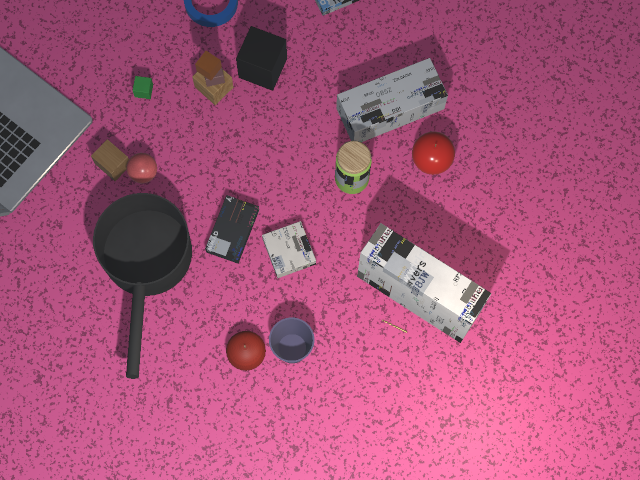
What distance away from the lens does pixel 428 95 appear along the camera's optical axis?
2.370 m

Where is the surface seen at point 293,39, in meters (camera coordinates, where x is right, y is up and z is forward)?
(-0.051, 0.388, 2.477)

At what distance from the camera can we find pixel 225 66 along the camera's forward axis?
2.460m

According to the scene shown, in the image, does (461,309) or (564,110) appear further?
(564,110)

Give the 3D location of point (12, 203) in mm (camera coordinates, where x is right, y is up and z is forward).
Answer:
(-569, 68, 2371)

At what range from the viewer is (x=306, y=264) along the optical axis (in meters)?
2.329

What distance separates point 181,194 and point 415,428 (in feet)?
2.003

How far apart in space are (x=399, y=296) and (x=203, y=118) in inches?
20.16

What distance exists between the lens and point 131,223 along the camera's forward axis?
93.33 inches

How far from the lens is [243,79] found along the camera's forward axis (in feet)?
8.042

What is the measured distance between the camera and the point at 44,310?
2329 millimetres

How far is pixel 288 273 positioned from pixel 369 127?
0.307m

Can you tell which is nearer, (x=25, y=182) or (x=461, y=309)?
(x=461, y=309)

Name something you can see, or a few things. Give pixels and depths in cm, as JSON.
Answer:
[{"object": "ball", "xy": [141, 167], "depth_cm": 234.6}]

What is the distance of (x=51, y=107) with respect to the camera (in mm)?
2422

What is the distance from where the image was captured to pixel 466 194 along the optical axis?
2395mm

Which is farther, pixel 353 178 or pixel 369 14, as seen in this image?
pixel 369 14

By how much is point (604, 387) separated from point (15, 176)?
45.14 inches
